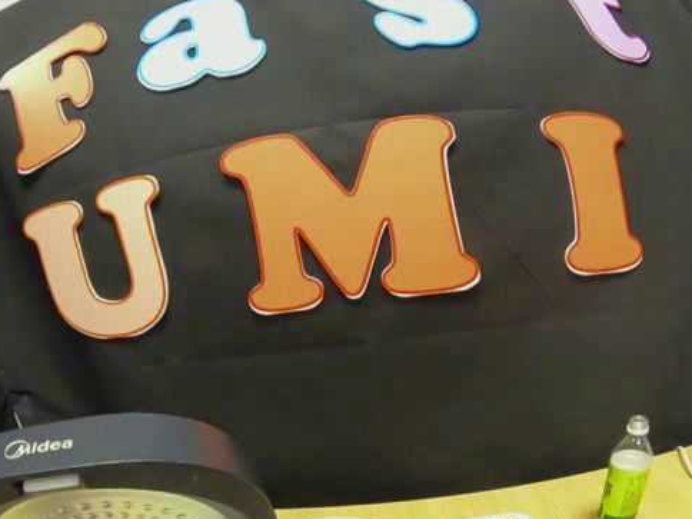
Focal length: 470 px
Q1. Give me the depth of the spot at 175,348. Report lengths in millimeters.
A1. 738 mm

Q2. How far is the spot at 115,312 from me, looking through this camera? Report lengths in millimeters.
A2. 761 mm

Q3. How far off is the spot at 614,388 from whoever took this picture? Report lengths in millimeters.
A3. 637 mm

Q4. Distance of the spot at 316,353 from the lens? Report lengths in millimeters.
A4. 702 mm

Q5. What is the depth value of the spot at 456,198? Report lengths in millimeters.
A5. 660 mm

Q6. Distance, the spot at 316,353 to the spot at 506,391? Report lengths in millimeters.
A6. 315 mm

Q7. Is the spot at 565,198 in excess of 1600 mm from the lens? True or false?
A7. false

